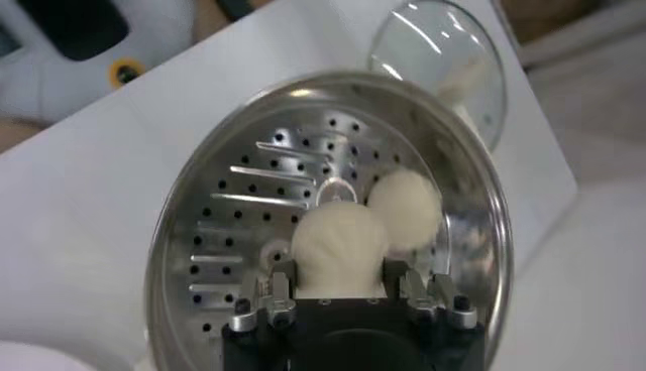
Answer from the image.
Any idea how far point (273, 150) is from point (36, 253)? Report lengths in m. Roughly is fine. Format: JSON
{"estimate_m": 0.28}
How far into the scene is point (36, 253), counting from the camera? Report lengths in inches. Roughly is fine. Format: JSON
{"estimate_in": 13}
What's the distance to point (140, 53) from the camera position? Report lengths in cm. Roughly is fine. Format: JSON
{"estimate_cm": 83}
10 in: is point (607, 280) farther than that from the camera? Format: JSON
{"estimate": true}
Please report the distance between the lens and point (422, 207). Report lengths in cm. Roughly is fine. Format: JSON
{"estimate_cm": 29}
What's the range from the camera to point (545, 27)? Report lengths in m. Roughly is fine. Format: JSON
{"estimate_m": 1.31}
